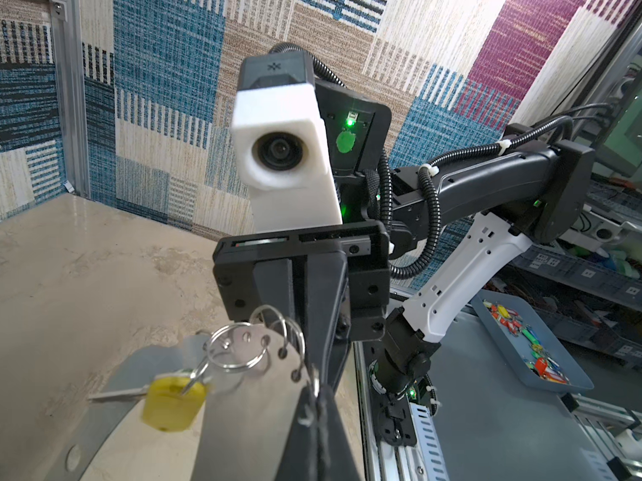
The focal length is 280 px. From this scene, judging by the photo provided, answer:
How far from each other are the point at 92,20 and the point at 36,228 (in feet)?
1.317

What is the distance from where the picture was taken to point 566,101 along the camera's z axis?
1.964ft

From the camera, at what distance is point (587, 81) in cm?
57.5

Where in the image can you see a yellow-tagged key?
(171, 404)

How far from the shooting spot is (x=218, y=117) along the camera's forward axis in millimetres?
626

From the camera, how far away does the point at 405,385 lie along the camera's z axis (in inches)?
19.45

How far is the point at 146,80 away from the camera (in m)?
0.593

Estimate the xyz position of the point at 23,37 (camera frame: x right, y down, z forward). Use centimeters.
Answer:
(-53.3, -34.1, 48.7)

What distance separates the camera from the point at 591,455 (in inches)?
22.73

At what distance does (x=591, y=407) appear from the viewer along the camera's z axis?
2.182 ft

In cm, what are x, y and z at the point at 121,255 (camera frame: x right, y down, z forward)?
(-40.1, 2.8, 56.1)

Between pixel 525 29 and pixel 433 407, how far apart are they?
0.687 metres

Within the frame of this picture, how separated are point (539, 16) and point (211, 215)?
80.1 cm

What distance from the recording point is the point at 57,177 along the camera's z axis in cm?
64.4

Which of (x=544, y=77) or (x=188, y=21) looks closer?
(x=188, y=21)

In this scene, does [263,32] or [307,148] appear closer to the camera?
[307,148]

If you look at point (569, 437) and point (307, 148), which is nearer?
point (307, 148)

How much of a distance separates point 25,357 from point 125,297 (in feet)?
0.462
